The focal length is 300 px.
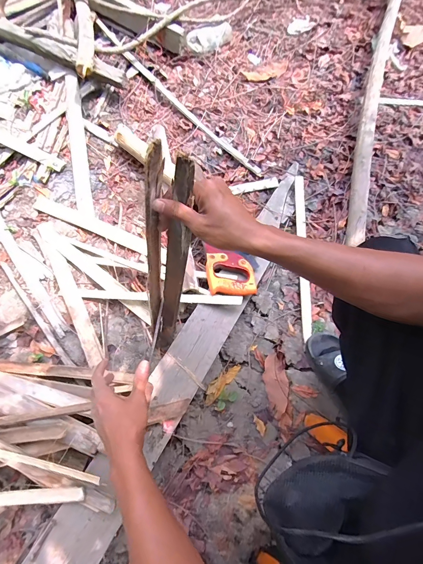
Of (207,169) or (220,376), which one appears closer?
(220,376)

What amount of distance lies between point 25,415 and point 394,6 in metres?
1.807

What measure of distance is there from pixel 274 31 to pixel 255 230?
1381mm

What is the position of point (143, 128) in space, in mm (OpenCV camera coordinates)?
(-240, -545, 1049)

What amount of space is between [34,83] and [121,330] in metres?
1.005

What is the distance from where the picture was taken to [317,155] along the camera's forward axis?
943mm

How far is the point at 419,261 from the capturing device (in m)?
0.328

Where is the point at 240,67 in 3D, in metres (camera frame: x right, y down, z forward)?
(0.112, -0.835, 1.150)

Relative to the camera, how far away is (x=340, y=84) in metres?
1.086

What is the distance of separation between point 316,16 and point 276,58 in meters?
0.377

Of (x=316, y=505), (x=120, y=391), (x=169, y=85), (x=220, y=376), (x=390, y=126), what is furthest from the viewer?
(x=169, y=85)

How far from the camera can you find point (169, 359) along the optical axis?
640 mm

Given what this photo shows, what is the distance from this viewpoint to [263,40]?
1228 millimetres

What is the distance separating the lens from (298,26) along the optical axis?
4.246 ft

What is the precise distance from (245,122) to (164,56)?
19.05 inches

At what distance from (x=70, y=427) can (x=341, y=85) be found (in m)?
1.347

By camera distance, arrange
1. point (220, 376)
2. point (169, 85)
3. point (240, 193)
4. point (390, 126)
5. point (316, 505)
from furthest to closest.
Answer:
point (169, 85) → point (390, 126) → point (240, 193) → point (220, 376) → point (316, 505)

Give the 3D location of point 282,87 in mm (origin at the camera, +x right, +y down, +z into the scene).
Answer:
(259, -713, 1087)

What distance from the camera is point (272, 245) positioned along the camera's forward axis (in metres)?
0.329

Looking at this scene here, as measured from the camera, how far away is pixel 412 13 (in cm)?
121.9

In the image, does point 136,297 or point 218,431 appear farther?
point 136,297

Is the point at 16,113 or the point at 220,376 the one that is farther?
the point at 16,113

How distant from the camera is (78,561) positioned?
493mm
